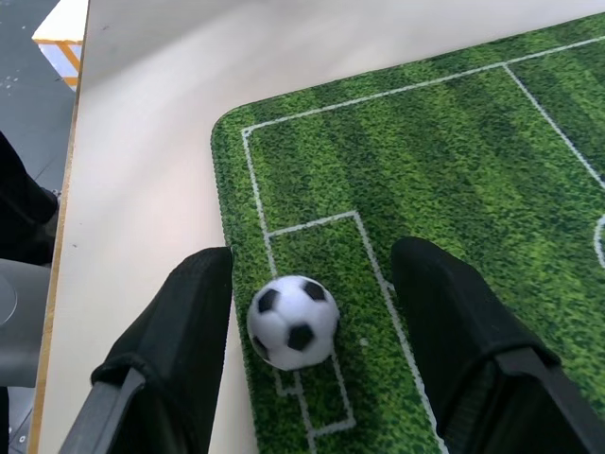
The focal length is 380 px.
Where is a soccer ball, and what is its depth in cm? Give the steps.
Pixel: (293, 321)
Edges: (293, 275), (293, 370)
Span in pixels = 370 - 275 = 95 px
Actual span ≈ 2.4 cm
Depth = focal length · actual span / span in pixels = 380 · 2.4 / 95 = 9.6 cm
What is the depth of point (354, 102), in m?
0.145
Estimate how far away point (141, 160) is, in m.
0.148
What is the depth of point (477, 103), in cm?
13.6
